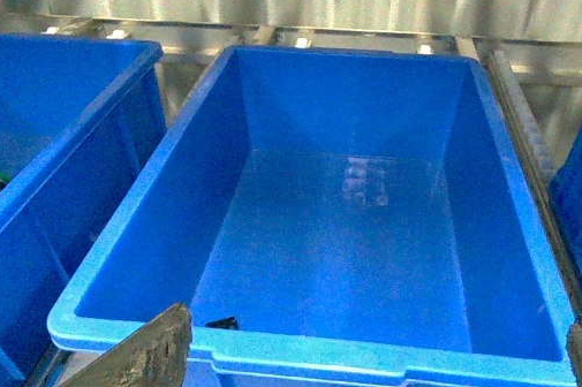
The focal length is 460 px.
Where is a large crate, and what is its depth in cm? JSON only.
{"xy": [332, 200], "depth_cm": 67.1}
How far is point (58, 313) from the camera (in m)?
0.304
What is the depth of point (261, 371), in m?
0.288
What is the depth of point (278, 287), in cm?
54.0
